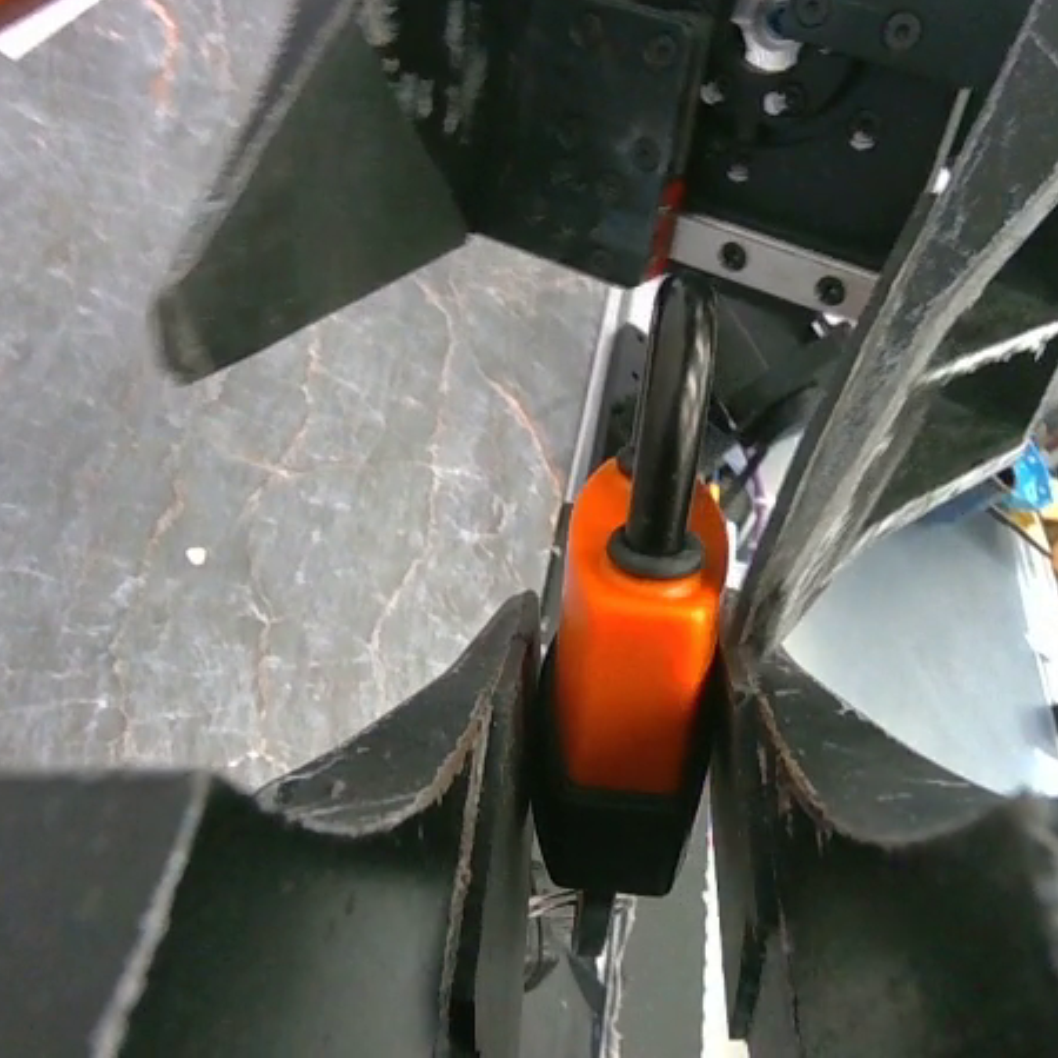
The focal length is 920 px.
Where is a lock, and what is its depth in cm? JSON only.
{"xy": [621, 711], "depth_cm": 10.9}
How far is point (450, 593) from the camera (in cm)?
41.9
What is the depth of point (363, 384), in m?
0.445
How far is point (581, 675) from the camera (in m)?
0.107
